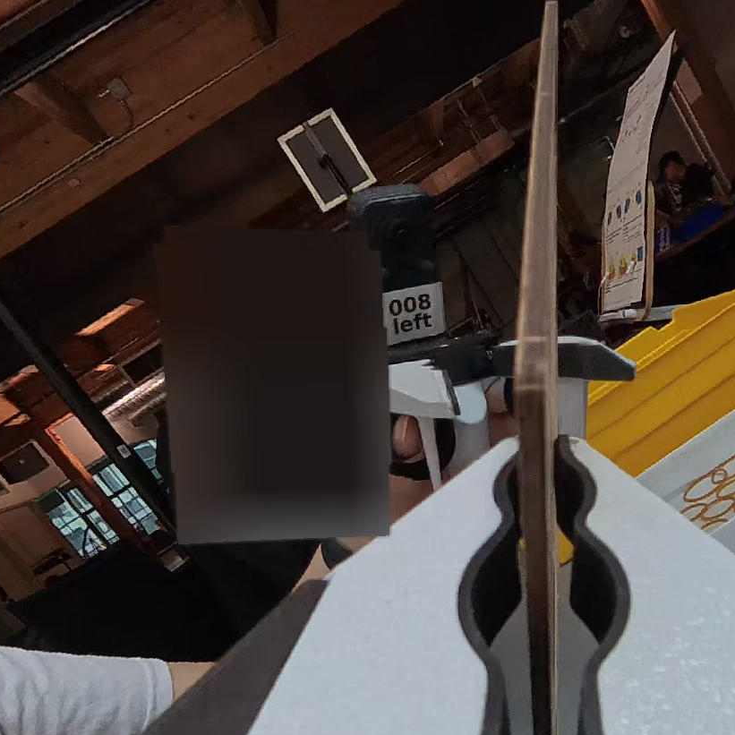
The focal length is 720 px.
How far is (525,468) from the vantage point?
0.10 metres

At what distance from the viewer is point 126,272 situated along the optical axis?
567.1 cm

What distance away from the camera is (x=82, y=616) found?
4.640 feet

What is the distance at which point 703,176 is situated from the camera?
4770 millimetres

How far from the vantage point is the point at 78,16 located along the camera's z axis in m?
4.10

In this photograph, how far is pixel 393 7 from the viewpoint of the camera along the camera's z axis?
5.39 metres
